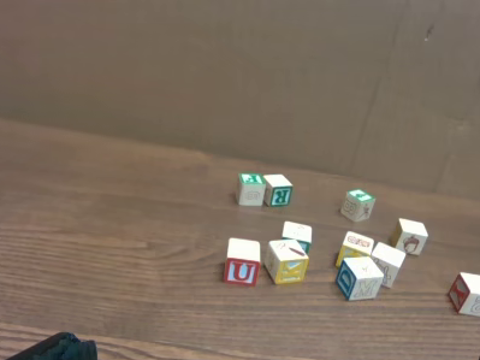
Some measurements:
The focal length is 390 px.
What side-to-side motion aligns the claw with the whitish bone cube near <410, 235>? Right: 0.158 metres
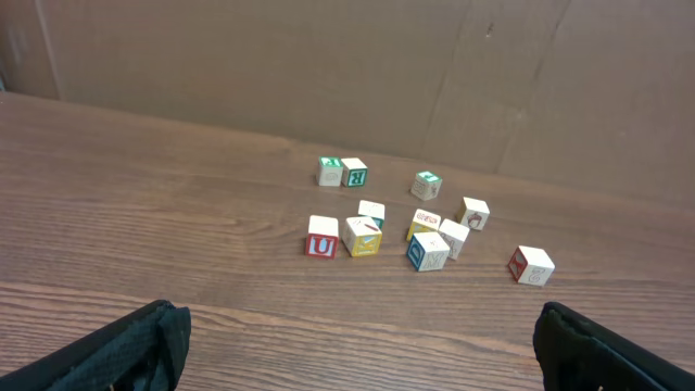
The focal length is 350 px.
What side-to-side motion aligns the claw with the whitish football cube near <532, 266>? Right: 0.195 metres
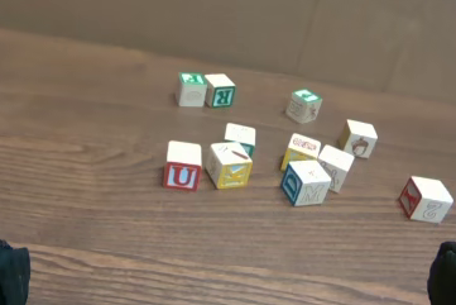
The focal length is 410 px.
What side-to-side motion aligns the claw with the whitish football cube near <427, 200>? Right: 0.195 metres
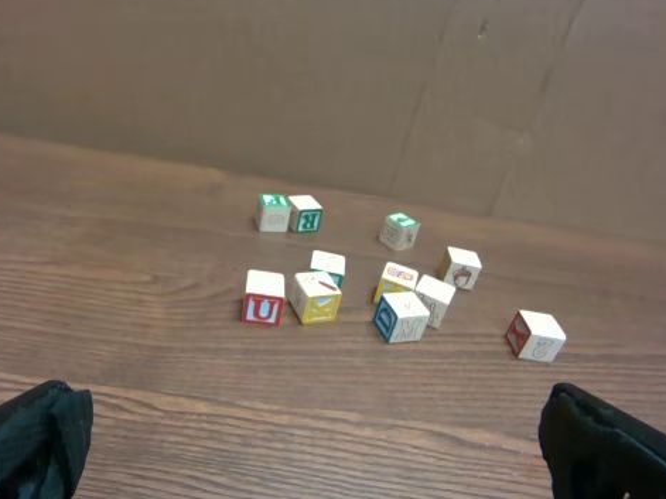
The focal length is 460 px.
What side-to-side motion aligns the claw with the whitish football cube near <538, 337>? Right: 0.195 metres
